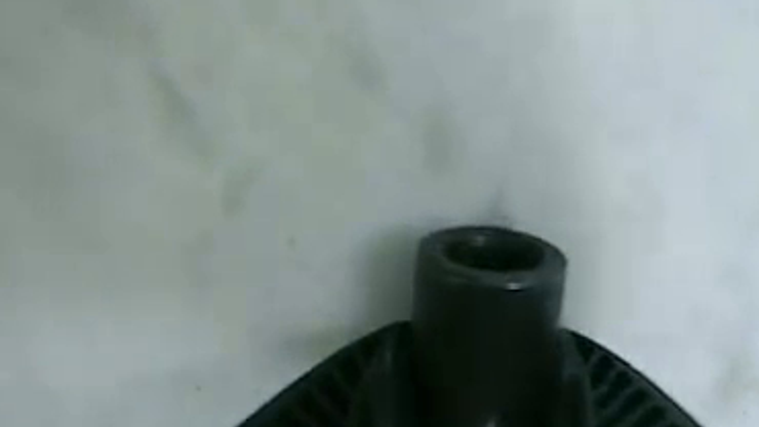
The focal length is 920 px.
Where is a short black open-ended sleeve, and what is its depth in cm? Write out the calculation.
Pixel: (487, 386)
Edge pixels: (418, 376), (566, 383)
Span in pixels = √((566 − 418)² + (383 − 376)²) = 148 px
True span ≈ 1.8 cm
Depth = focal length × true span ÷ span in pixels = 920 × 1.8 ÷ 148 = 11.2 cm
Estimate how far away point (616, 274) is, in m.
0.12
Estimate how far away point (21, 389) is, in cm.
12.5
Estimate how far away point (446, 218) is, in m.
0.12
